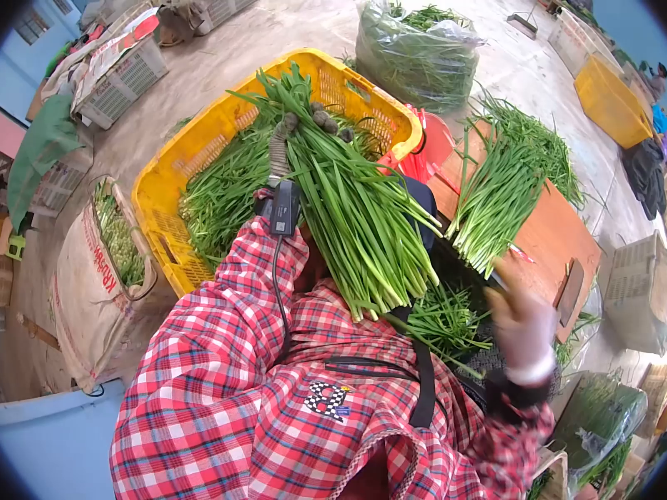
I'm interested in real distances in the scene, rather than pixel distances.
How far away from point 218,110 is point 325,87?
0.342 metres

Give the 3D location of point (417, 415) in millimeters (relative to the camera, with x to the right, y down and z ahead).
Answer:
(101, 201, 251)

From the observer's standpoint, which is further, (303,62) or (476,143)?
(303,62)

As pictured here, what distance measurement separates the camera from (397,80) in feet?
2.721

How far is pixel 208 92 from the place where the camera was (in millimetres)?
1023

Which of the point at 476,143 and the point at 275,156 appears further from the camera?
the point at 476,143

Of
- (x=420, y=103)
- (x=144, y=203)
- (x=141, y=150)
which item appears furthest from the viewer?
(x=141, y=150)

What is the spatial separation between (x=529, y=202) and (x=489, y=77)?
105.5cm

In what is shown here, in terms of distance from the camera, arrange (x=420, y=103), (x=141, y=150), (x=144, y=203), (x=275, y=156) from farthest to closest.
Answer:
(x=141, y=150)
(x=420, y=103)
(x=144, y=203)
(x=275, y=156)

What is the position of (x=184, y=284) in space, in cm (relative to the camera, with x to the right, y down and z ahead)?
(-34.4, 8.0, 51.8)

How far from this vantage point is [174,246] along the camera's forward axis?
0.597 m

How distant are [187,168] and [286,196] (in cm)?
56.2

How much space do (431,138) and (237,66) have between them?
3.577 feet

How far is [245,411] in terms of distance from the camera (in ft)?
0.498

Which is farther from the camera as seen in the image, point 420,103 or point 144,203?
point 420,103

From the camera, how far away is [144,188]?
1.835 feet

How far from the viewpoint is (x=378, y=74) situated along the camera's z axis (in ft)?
2.820

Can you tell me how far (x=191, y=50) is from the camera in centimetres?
112.2

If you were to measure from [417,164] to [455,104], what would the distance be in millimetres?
409

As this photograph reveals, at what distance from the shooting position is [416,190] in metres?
0.401

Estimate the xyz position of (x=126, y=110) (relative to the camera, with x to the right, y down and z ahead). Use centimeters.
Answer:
(-134.4, -89.6, 105.3)

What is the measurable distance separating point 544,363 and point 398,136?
1.963 ft

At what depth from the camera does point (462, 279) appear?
26.00 inches
